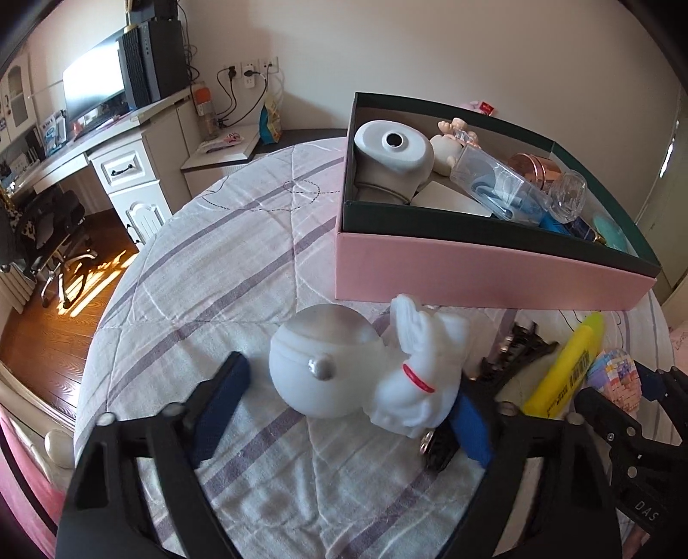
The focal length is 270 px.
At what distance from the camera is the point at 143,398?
0.311 ft

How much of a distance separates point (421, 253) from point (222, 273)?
0.111m

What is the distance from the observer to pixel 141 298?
0.433ft

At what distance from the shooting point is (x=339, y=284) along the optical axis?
130 millimetres

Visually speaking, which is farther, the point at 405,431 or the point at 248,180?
the point at 248,180

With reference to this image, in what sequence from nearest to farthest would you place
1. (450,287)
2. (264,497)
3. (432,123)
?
1. (264,497)
2. (450,287)
3. (432,123)

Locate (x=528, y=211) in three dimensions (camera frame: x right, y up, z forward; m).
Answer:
(0.131, 0.049, 0.143)

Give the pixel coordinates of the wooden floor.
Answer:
[56, 310]

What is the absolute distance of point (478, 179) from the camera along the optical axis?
5.93 inches

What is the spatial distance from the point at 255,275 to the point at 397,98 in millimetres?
251

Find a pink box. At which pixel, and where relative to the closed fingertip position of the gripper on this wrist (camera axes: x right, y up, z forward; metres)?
[473,275], offset (0.067, 0.038, -0.013)

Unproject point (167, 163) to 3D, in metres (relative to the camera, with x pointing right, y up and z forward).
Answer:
(-0.633, 0.443, 0.762)

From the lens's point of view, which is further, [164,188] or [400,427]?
[164,188]

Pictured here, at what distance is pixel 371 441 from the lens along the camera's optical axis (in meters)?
0.094

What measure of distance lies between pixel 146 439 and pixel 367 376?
71 mm

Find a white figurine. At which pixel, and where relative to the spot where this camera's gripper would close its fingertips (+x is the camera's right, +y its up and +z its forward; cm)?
(370, 374), offset (1.0, 0.7, -5.3)

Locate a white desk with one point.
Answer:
(108, 159)

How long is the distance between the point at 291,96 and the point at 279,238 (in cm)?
119.2

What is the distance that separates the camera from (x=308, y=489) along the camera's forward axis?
0.261ft

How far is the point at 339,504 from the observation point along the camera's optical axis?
7.6 cm

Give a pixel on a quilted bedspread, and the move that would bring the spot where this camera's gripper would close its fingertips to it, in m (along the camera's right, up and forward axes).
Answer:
(224, 267), offset (-0.068, 0.044, 0.018)

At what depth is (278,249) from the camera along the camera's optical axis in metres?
0.160
